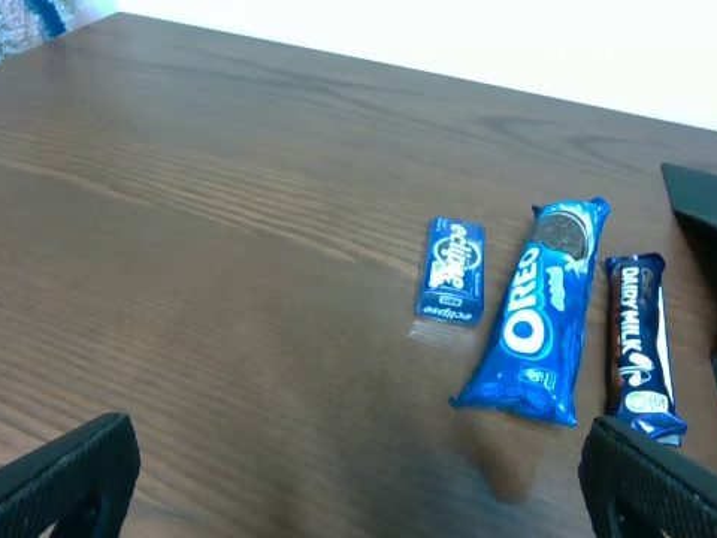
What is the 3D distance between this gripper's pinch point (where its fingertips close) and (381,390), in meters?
0.172

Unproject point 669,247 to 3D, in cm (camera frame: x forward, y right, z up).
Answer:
(37.5, 24.2, 1.7)

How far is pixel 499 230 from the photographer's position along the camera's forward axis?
37.2 centimetres

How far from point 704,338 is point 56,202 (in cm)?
45.8

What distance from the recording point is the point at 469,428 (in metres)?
0.252

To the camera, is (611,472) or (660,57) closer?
(611,472)

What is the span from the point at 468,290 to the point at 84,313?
0.748ft

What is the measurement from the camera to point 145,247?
329 millimetres

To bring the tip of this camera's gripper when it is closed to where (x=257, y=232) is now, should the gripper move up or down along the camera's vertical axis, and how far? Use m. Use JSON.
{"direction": "up", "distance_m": 0.060}

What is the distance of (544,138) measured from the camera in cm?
48.6

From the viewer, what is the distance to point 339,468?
0.231 m

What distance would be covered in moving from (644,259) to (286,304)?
0.781ft

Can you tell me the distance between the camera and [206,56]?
0.569 metres

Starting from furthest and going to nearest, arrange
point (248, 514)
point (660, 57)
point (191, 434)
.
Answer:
point (660, 57), point (191, 434), point (248, 514)

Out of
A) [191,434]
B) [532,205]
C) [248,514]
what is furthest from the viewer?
[532,205]

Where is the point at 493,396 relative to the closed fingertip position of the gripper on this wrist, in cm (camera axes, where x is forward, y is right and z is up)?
(14.4, 6.8, -2.9)

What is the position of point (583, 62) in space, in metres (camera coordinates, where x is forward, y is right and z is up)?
(0.542, 0.252, 0.232)

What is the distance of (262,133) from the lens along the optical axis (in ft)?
1.469

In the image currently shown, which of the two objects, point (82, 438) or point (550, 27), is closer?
point (82, 438)

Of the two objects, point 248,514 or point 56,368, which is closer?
point 248,514

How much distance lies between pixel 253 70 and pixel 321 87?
8.6 centimetres

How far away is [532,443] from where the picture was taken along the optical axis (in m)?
0.248

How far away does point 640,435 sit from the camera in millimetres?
82

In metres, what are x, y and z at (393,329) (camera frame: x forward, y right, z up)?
(0.294, 0.021, -0.037)

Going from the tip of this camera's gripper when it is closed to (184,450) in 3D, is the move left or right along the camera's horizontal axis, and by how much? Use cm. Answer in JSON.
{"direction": "left", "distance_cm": 8.2}

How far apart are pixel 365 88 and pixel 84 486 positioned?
0.515 metres

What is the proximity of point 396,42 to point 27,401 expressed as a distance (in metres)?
0.529
